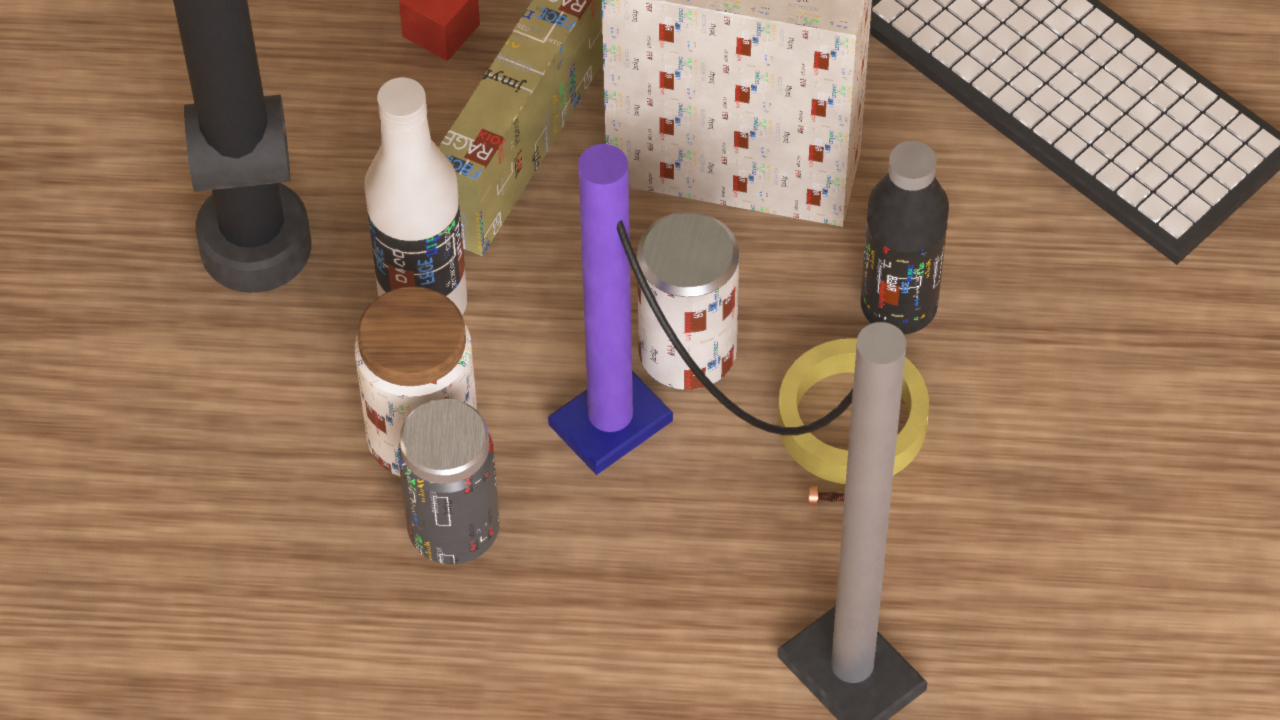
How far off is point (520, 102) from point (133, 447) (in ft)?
1.138

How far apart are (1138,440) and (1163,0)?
371mm

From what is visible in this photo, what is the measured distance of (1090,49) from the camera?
8.288 ft

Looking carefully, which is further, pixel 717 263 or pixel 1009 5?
pixel 1009 5

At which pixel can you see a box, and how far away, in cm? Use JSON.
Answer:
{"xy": [521, 110], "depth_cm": 241.2}

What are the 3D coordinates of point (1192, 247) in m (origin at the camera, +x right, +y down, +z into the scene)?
(0.377, -0.077, 2.447)

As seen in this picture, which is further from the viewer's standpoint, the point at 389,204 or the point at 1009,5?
the point at 1009,5

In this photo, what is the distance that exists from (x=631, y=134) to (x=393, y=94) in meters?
0.240

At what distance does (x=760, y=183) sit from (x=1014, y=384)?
0.222 m

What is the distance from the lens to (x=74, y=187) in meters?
2.490

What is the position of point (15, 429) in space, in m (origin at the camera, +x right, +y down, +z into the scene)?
(-0.416, 0.046, 2.385)

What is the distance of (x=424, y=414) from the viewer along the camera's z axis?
2.251 meters

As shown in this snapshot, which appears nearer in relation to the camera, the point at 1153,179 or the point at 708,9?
the point at 708,9

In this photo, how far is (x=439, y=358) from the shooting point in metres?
2.258

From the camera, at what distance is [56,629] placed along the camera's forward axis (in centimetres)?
230.4

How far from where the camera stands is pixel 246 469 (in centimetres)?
236.7

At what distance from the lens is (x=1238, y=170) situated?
2469 millimetres

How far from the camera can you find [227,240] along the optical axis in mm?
2422
